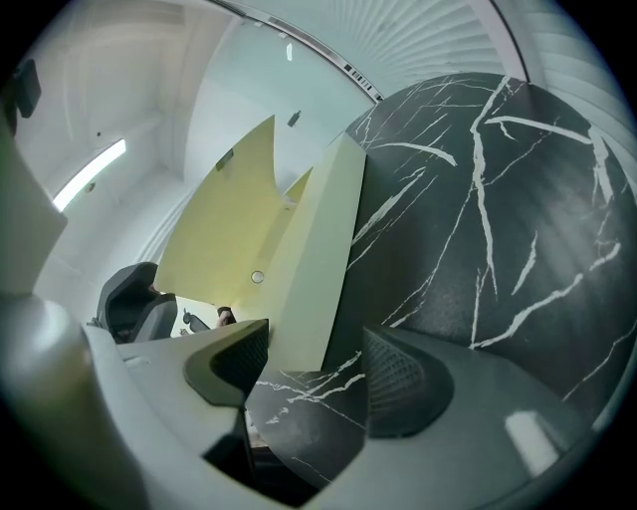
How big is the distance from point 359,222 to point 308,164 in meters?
2.275

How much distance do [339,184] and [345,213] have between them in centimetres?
4.0

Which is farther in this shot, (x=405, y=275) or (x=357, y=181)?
(x=357, y=181)

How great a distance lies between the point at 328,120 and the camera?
1523 millimetres

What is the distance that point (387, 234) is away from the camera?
0.136m

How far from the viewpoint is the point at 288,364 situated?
111mm

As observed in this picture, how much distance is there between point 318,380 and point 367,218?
0.179 meters

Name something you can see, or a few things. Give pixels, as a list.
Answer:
- raised cover (230, 230)

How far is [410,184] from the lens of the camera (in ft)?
0.445

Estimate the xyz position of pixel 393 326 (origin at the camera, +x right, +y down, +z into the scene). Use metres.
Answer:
(0.055, 0.055, 0.094)

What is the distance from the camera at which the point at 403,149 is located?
0.165 meters

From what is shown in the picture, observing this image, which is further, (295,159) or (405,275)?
(295,159)

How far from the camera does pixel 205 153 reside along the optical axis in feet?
6.629

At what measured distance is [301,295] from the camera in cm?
13.0

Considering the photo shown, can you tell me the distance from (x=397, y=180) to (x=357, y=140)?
0.238 metres

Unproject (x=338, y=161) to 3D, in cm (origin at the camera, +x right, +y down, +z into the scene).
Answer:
(3.1, -12.0, 19.1)

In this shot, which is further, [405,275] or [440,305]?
[405,275]

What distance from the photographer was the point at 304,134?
171.2 centimetres
